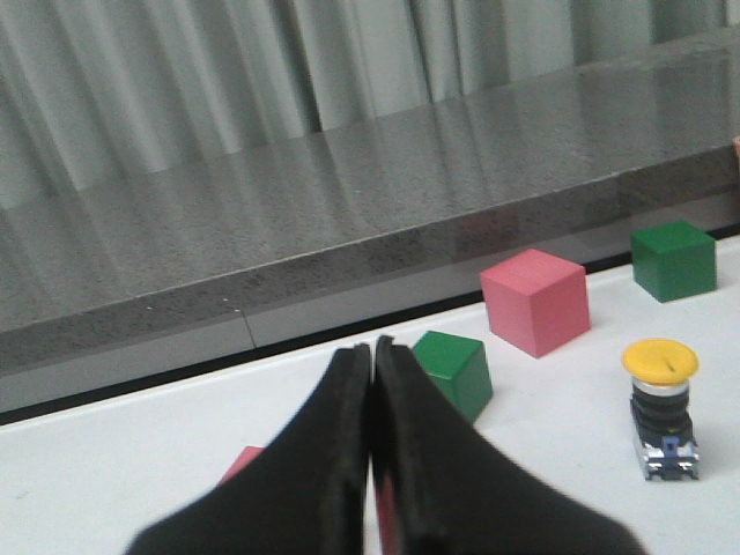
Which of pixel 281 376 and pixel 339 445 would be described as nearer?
pixel 339 445

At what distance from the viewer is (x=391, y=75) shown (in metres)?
1.109

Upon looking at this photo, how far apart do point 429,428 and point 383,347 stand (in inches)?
1.27

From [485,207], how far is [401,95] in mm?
667

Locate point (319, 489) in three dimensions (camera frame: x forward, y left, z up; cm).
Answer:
(6.3, 0.6, -2.6)

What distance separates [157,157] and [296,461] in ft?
3.734

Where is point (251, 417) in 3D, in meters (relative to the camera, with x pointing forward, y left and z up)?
(0.478, 0.100, -0.137)

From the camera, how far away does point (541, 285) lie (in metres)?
0.442

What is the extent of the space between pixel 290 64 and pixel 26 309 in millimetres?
688

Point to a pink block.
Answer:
(241, 461)

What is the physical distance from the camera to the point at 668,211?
529 millimetres

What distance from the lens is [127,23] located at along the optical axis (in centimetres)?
103.8

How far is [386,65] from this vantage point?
3.616 feet

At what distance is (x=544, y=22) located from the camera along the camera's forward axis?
113.0cm

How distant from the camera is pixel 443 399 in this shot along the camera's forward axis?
0.089 meters

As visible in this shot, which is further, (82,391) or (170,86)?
(170,86)

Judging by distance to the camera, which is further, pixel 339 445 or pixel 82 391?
pixel 82 391

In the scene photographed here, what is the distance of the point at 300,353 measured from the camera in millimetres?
553
